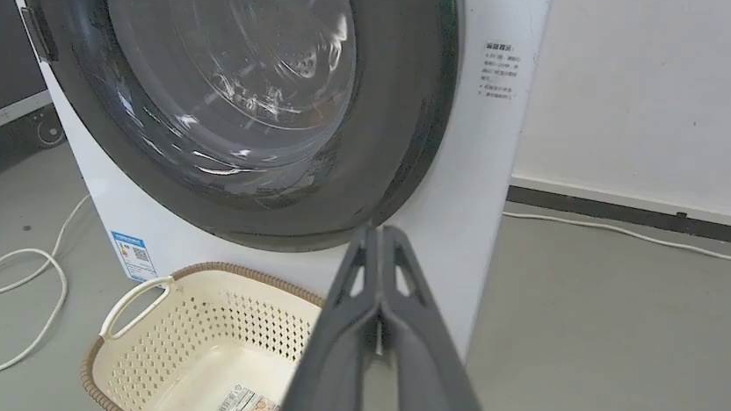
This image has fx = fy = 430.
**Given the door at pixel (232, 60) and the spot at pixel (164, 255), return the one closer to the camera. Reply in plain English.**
the door at pixel (232, 60)

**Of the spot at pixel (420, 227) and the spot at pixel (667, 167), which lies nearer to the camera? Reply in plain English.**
The spot at pixel (420, 227) is nearer the lens.

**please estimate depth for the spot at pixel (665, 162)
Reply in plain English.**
Approximately 34.1 inches.

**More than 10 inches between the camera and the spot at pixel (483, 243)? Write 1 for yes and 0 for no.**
1

